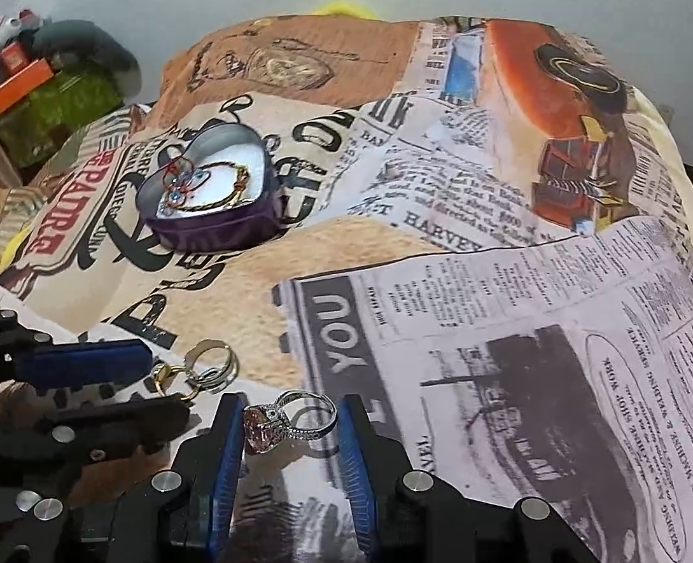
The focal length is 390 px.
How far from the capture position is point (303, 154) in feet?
0.939

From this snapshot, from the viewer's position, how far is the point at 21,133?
3.674 ft

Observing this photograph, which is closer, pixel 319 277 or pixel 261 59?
pixel 319 277

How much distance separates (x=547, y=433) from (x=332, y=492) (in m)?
0.098

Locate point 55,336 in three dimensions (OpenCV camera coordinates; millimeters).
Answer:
(-179, 32, 193)

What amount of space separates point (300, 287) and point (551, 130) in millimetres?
412

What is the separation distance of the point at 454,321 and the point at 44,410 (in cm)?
19.5

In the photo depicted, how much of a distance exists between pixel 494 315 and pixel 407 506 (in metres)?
0.136

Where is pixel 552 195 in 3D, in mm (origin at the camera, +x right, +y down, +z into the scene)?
(156, -65, 262)

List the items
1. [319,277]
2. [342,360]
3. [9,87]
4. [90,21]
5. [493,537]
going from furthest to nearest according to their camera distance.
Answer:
1. [90,21]
2. [9,87]
3. [319,277]
4. [342,360]
5. [493,537]

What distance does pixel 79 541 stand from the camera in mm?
51

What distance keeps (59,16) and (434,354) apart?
2.023 metres

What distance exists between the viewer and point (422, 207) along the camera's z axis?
0.735 ft

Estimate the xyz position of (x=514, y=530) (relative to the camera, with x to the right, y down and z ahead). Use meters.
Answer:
(0.037, 0.049, 0.064)

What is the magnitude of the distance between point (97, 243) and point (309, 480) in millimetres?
249

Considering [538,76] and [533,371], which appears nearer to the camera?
[533,371]

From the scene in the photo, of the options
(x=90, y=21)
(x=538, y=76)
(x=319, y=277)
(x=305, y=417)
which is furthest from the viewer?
(x=90, y=21)

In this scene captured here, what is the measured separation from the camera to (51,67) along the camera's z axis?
102.1cm

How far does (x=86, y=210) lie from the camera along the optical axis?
28.4 cm

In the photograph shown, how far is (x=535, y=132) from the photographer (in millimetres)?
407

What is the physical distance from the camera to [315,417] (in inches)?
5.30

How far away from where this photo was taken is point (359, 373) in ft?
0.500

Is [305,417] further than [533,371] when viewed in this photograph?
No
